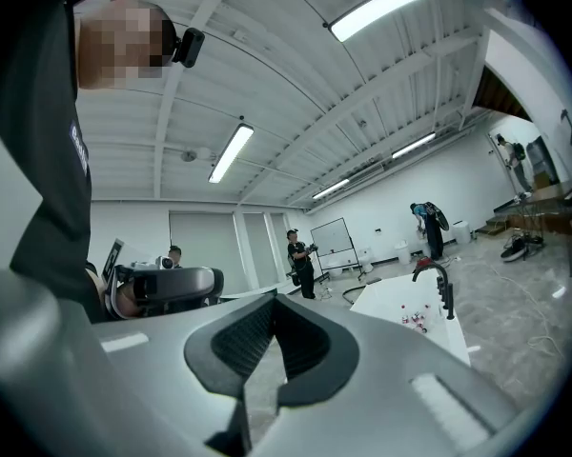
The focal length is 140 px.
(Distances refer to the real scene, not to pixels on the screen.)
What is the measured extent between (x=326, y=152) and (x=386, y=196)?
272.2 cm

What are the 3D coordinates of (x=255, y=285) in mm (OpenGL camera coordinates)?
(-765, -1469, -3553)

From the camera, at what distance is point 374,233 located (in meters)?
4.428

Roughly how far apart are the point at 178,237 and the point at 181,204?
30.34 inches

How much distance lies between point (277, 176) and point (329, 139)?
1.446m

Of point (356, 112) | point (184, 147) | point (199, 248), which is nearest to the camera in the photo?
point (184, 147)

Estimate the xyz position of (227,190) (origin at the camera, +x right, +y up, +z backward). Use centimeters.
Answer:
(-143.0, 91.8, -330.1)

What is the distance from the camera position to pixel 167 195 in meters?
2.444

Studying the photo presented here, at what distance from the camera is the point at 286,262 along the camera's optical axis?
4.625 meters

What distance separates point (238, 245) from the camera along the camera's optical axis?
3706 mm

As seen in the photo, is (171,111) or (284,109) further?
(284,109)

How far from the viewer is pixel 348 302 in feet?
8.452

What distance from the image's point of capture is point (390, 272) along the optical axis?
318.6 centimetres

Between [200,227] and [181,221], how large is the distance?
46.8 cm

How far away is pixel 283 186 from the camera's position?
3.925 meters

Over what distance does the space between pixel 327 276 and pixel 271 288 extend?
2337mm

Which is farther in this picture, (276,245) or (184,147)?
(276,245)

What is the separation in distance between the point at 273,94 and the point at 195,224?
3060 millimetres

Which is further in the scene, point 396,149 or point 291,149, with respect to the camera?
point 396,149

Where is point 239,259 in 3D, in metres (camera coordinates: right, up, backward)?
(-1.200, -0.815, -3.622)

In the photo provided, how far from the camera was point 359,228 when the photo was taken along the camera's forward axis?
187.21 inches

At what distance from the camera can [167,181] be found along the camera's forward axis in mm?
2205

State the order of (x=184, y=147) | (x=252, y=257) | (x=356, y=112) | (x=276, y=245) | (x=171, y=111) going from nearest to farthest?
1. (x=171, y=111)
2. (x=184, y=147)
3. (x=356, y=112)
4. (x=252, y=257)
5. (x=276, y=245)
